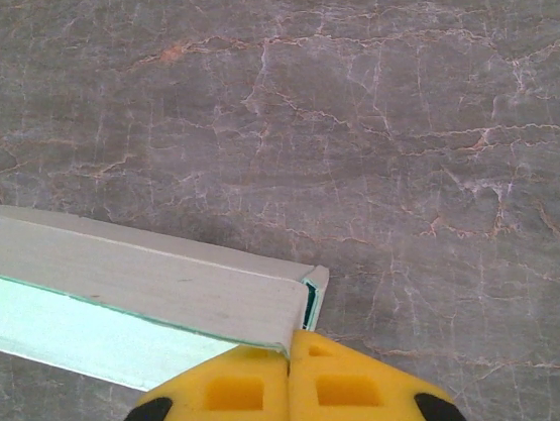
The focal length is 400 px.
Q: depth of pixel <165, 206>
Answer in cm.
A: about 23.7 cm
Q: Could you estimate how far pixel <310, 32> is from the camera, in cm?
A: about 24.0 cm
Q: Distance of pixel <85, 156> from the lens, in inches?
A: about 9.9 in
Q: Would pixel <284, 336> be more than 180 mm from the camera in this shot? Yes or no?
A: no
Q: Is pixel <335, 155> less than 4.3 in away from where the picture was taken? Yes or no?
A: no
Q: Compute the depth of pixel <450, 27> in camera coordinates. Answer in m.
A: about 0.226 m
